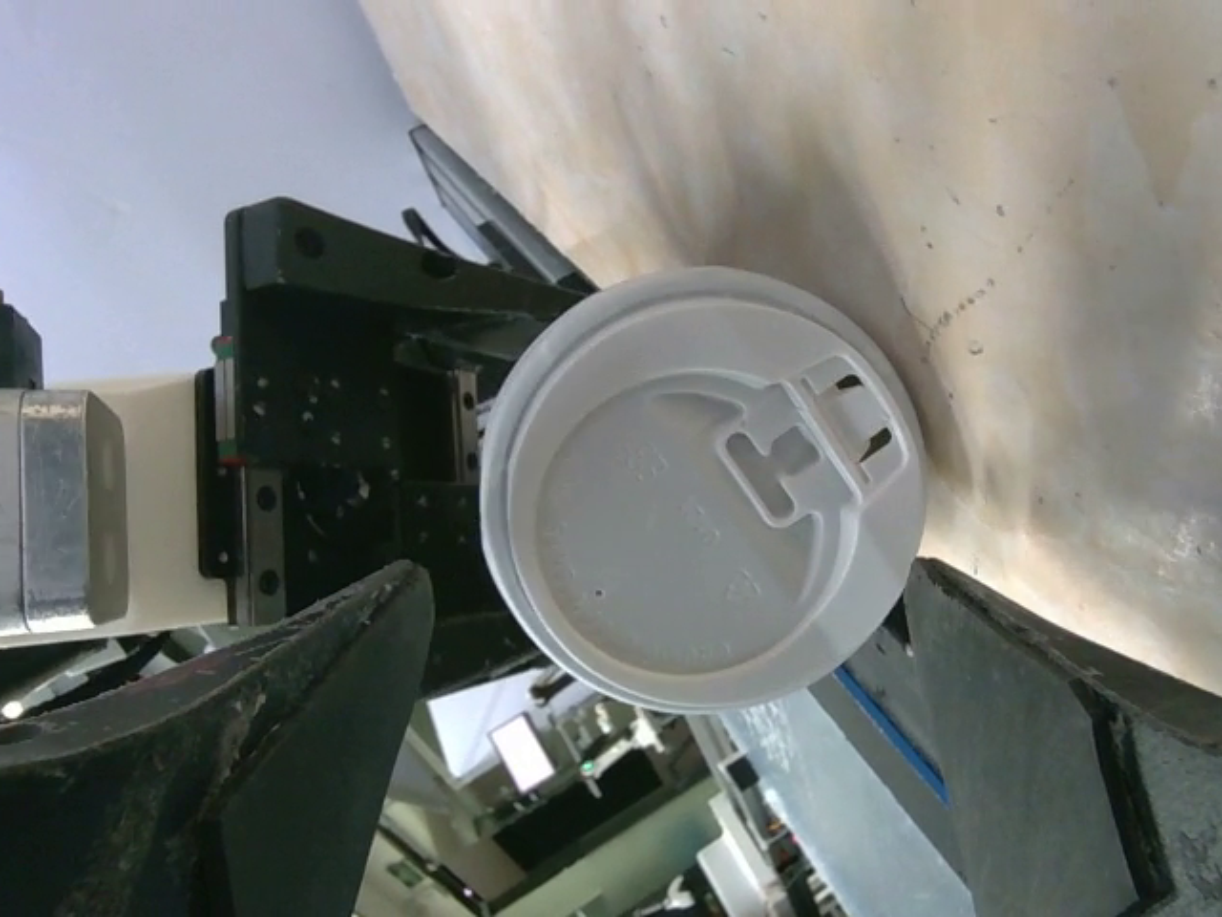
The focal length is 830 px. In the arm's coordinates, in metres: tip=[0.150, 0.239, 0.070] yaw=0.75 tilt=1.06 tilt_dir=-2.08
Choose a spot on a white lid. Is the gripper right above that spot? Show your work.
White lid: at (703, 488)
Where the gripper would land: (858, 472)
Error right in the picture ≈ -0.013 m
Error up in the picture ≈ -0.003 m
Picture right, in the arm's axes = (cos(yaw), sin(yaw)) = (cos(0.75), sin(0.75)) = (0.732, 0.682)
Picture up, in the arm's axes = (-sin(yaw), cos(yaw)) = (-0.682, 0.732)
Move = error right * picture right + error up * picture up = -0.013 * (0.732, 0.682) + (-0.003) * (-0.682, 0.732) = (-0.007, -0.011) m
Target = tip + move = (0.150, 0.239) + (-0.007, -0.011) = (0.143, 0.228) m
Distance to move = sqrt((-0.007)^2 + (-0.011)^2) = 0.013 m
Lined up (within 0.02 m)? 0.013 < 0.02, so yes
